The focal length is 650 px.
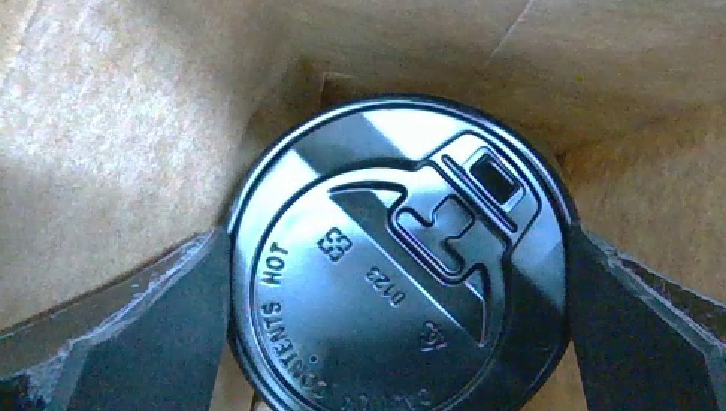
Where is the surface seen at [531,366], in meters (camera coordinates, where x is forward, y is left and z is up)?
(0.147, -0.039, -0.037)

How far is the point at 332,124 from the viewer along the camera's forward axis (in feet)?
0.496

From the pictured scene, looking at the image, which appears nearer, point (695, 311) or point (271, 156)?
point (695, 311)

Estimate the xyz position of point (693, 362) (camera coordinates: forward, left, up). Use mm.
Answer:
(79, -42, -20)

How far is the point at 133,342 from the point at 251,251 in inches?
2.24

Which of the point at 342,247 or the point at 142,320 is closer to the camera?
the point at 142,320

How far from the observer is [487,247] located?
145 millimetres

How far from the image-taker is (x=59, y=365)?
0.078 meters

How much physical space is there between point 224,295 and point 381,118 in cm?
5.2

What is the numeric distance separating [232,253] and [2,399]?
8.2 centimetres

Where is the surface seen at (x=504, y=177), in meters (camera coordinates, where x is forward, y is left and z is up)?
(0.145, -0.032, 0.007)

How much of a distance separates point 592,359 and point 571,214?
3.5 centimetres

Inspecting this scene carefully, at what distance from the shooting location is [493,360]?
14.8 centimetres

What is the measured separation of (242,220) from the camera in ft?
0.497

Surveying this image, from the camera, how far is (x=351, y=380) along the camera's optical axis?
6.00 inches

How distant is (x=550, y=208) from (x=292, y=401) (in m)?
0.075

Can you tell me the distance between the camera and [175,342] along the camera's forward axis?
0.366ft

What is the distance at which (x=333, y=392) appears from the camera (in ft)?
0.501

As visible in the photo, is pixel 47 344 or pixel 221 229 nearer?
pixel 47 344

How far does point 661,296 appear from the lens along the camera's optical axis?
3.87 inches
